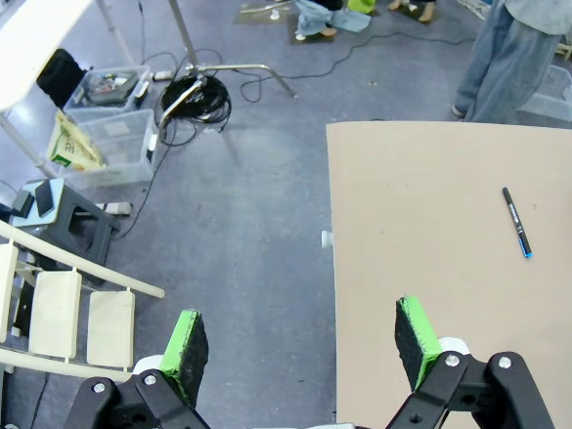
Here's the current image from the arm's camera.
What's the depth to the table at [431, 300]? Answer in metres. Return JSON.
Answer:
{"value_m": 0.5}
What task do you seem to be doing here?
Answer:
I seem to be getting ready to pick something up from the tabletop, though the exact task isn't clear.
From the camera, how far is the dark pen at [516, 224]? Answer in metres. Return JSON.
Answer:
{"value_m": 0.5}
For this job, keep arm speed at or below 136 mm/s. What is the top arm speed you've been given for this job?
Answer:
136 mm/s.
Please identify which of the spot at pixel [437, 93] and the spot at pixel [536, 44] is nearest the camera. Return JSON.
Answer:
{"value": "spot at pixel [536, 44]"}
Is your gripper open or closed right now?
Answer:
It is open.
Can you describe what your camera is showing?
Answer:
My two green-and-black fingertips are over a beige tabletop with a dark marker on it, beside a grey floor with plastic bins, coiled black cable, a cream rack-like object and parts of people in the background.
